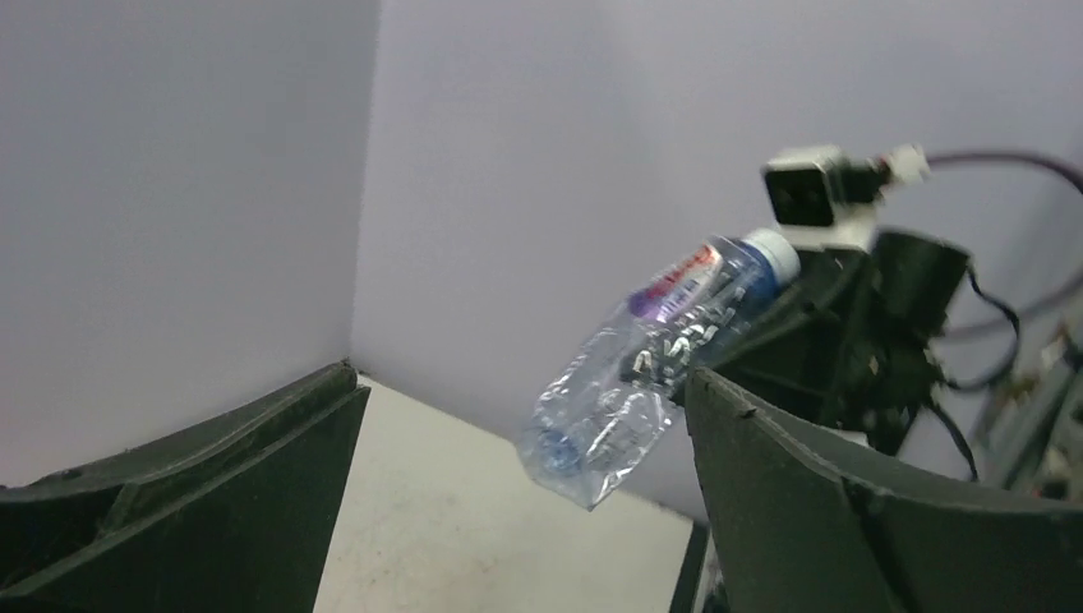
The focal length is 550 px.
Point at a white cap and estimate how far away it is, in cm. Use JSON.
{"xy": [765, 239], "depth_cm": 30.5}
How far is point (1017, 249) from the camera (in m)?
0.680
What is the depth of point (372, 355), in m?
1.084
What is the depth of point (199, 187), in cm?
70.0
